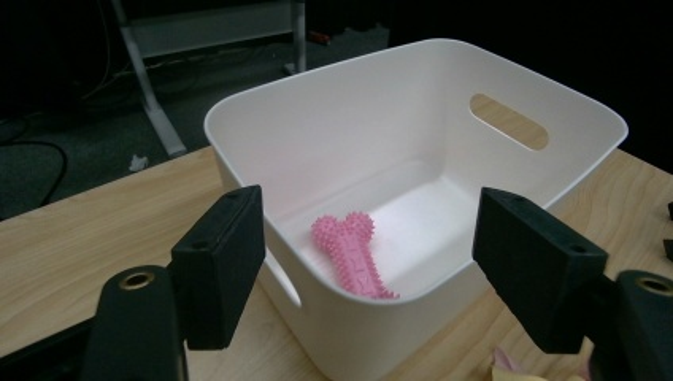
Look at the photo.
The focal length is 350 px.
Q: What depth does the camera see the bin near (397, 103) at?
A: It's about 34.6 cm away.
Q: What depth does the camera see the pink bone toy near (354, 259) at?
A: It's about 28.2 cm away.
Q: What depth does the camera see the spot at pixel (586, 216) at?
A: It's about 37.9 cm away.
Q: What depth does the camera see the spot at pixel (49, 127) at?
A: It's about 146.0 cm away.
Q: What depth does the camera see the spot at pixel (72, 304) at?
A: It's about 27.5 cm away.
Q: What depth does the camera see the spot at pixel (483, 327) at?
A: It's about 28.4 cm away.
